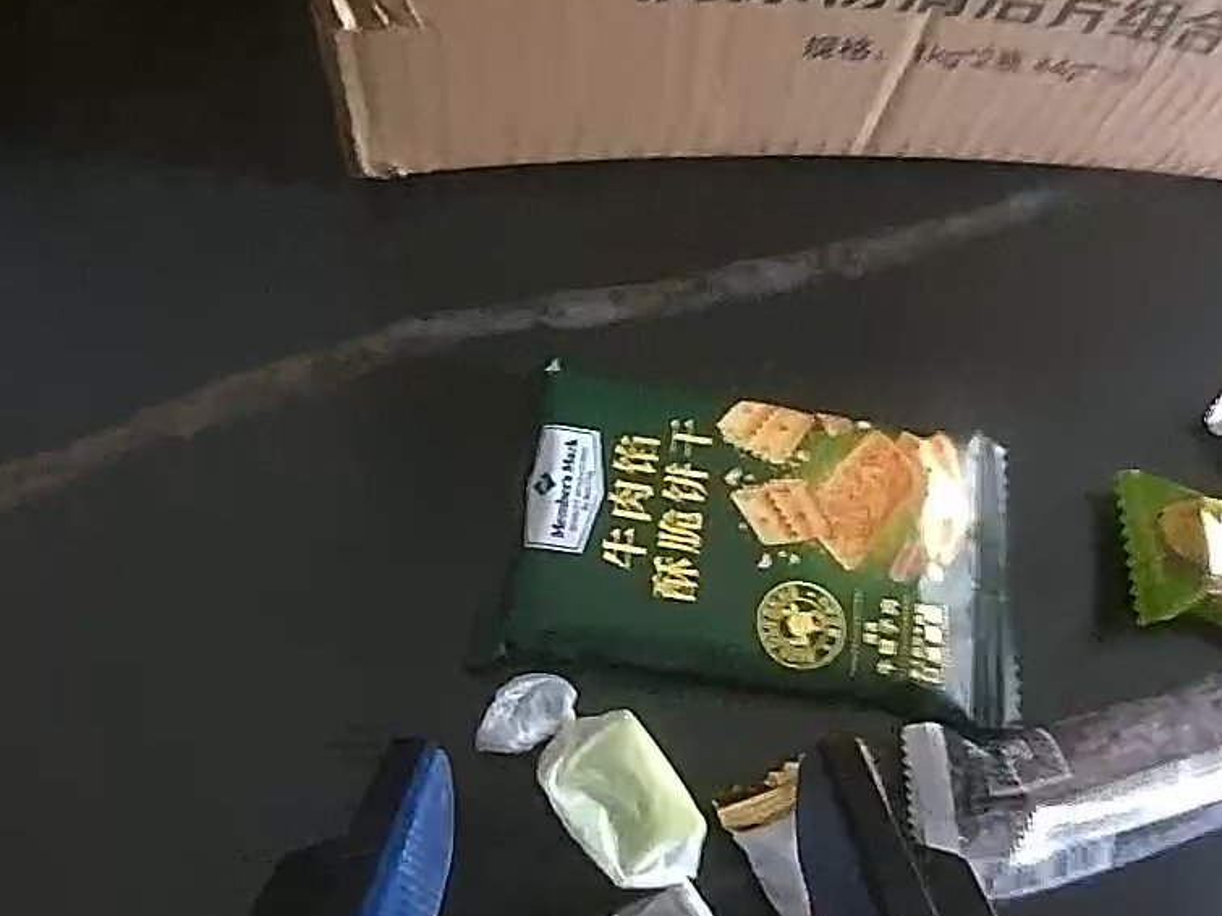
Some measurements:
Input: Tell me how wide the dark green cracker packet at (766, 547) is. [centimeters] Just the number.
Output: 4.7
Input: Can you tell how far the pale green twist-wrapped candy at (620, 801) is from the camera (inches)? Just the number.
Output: 5.6
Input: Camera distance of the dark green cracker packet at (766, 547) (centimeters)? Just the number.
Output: 15.6
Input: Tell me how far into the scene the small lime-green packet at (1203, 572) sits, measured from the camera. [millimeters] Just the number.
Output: 158
